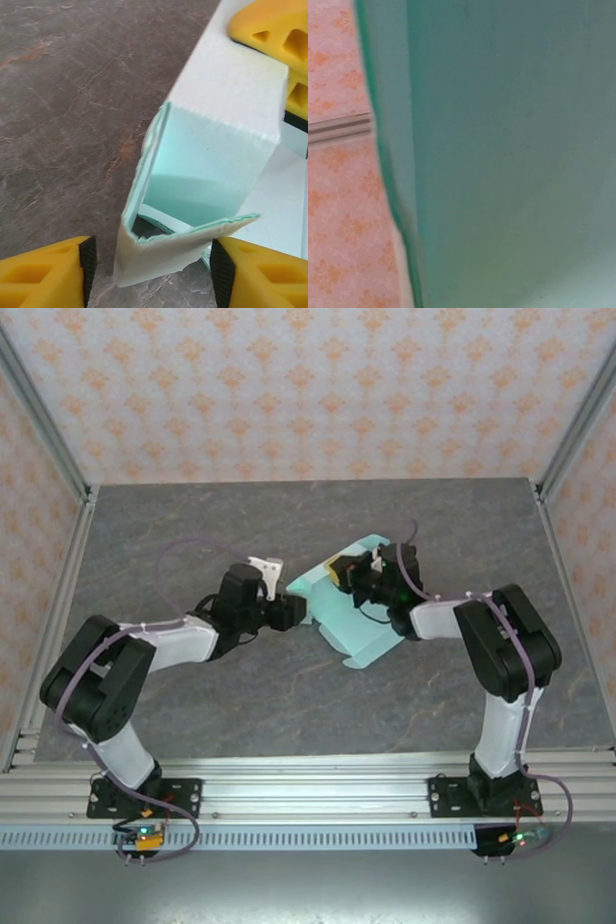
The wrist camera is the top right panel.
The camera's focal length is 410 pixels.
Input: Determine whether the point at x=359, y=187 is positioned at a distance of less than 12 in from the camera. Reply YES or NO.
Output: NO
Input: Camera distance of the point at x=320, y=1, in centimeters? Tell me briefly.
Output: Relative to the camera, the point at x=320, y=1 sits at a depth of 46 cm.
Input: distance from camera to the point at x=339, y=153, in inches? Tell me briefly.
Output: The range from the camera to the point at x=339, y=153 is 30 in.
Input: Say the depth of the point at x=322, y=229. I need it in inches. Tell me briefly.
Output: The camera sees the point at x=322, y=229 at a depth of 28 in.
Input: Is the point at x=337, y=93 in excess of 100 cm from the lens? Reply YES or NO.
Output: NO
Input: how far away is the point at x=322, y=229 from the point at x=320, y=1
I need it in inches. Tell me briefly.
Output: The point at x=320, y=1 and the point at x=322, y=229 sit about 16 in from each other.
